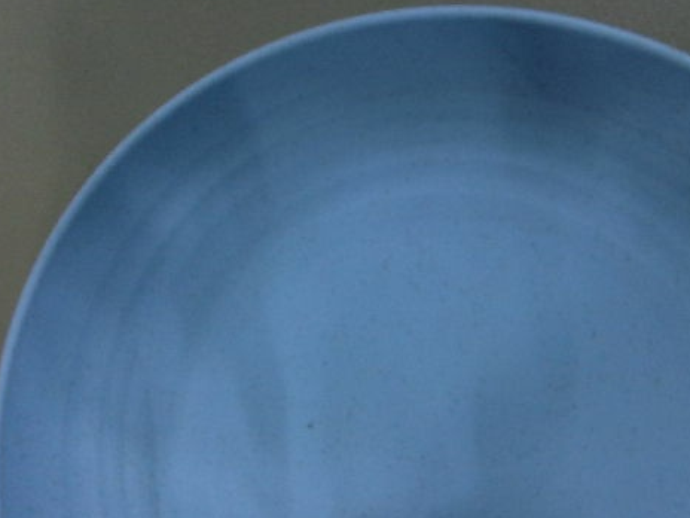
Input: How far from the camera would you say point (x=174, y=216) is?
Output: 176 millimetres
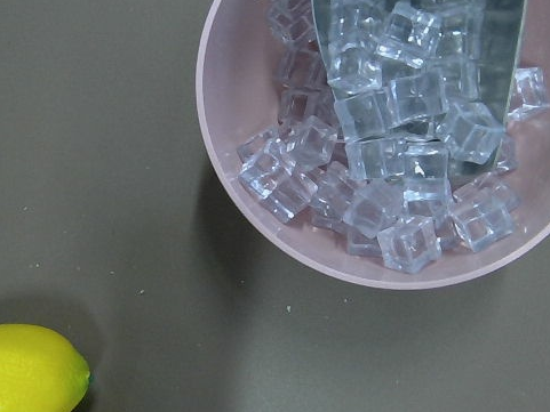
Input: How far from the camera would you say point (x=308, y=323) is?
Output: 348 millimetres
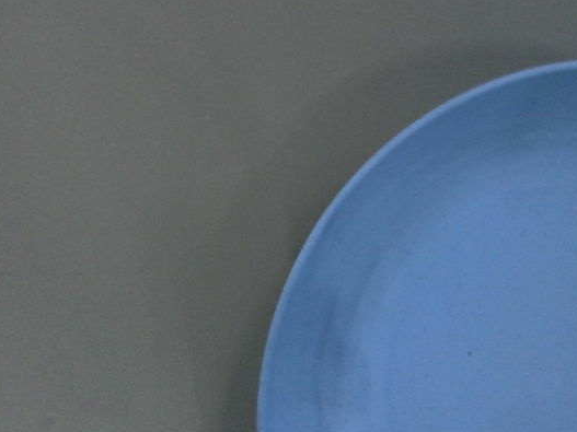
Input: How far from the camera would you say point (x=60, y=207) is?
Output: 176 millimetres
